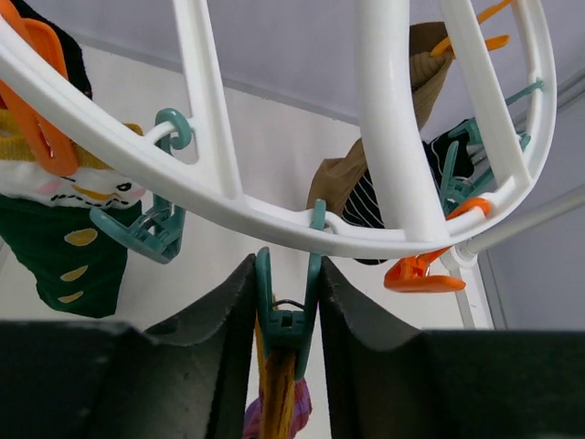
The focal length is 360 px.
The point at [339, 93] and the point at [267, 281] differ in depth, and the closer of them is the point at [267, 281].
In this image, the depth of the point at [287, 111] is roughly 23.0 inches.
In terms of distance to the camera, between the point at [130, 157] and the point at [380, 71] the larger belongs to the point at [380, 71].
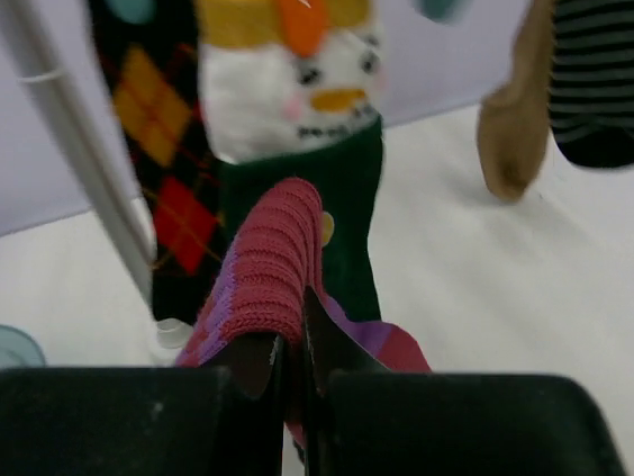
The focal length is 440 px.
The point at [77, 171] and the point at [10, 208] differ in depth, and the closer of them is the point at [77, 171].
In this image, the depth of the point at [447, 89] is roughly 24.3 inches.
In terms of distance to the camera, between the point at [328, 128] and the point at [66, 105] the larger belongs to the point at [66, 105].
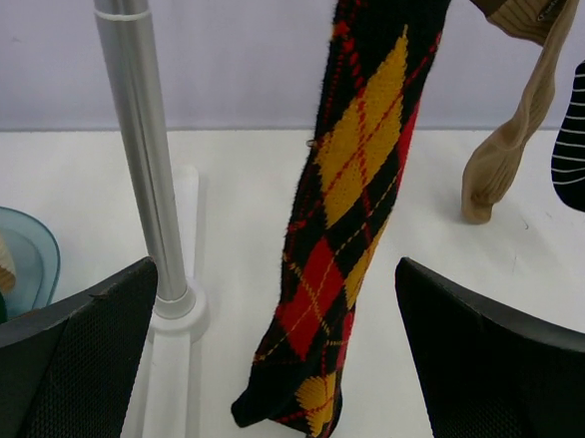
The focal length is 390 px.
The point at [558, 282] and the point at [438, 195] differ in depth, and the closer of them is the point at [558, 282].
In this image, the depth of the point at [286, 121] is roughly 23.0 inches.
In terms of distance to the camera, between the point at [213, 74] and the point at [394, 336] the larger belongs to the point at [213, 74].
